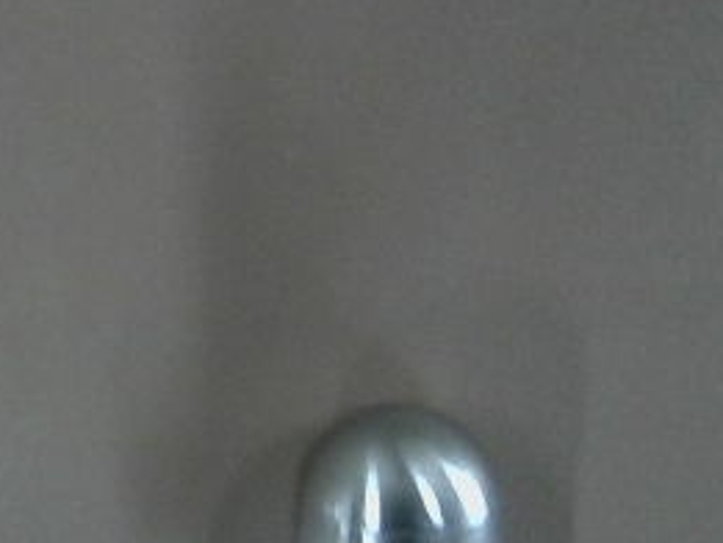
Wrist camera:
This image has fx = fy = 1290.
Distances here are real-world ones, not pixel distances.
The direct distance between the spot at (167, 9) and the spot at (405, 250) works out to 1.6 in.
The distance from the camera to the spot at (652, 192) is 6.2 in.
The depth of the spot at (671, 164) is 6.1 in.
The distance between the camera and the spot at (189, 508) comes out to 6.5 in.
Looking through the camera, the spot at (167, 9) is about 5.5 in away.
The distance separating the spot at (652, 192) and the spot at (367, 67) is roughly 1.5 in.
